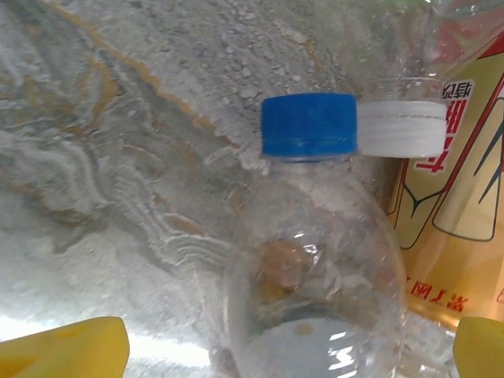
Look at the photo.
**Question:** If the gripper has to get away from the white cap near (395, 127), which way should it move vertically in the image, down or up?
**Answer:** down

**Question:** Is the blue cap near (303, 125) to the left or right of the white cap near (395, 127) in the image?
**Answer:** left

